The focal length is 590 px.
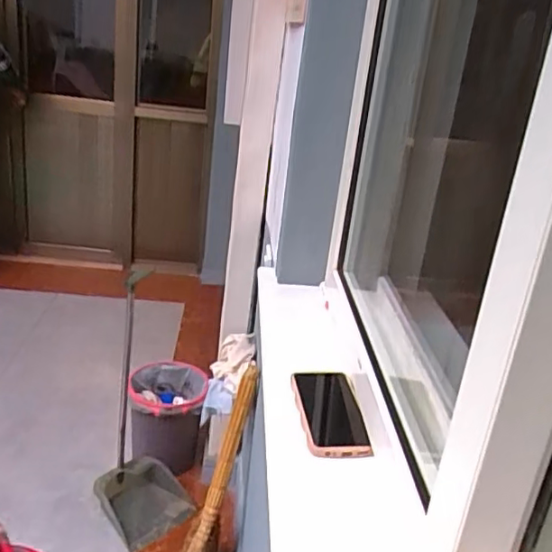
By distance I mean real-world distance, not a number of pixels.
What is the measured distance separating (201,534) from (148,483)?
0.400 metres

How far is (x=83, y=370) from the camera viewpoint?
7.745 ft

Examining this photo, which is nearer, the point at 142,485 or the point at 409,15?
the point at 409,15

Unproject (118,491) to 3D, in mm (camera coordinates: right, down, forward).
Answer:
(-442, 603, 1681)

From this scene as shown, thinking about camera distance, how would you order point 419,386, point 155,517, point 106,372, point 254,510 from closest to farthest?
point 419,386
point 254,510
point 155,517
point 106,372

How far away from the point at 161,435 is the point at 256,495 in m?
0.445

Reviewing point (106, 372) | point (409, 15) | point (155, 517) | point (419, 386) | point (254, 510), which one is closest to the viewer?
point (419, 386)

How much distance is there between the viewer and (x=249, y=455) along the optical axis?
4.635ft

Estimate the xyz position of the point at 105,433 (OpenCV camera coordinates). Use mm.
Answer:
(-629, 582, 2215)

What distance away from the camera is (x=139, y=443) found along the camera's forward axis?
5.762 feet

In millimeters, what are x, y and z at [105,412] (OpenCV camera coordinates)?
(-638, 512, 2243)

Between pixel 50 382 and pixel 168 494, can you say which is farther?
pixel 50 382

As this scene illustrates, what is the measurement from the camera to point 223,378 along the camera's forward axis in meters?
1.424

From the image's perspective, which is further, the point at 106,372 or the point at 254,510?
the point at 106,372

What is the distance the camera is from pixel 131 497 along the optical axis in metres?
1.705

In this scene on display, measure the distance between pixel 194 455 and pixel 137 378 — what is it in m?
0.296

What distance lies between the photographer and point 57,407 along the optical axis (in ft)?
7.705

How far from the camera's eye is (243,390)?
4.322 ft

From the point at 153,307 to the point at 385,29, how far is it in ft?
6.409

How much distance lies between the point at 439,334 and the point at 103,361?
1704 mm

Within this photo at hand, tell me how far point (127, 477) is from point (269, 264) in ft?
2.855

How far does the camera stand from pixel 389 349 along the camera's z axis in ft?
2.859

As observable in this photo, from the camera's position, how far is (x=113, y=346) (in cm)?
234.4
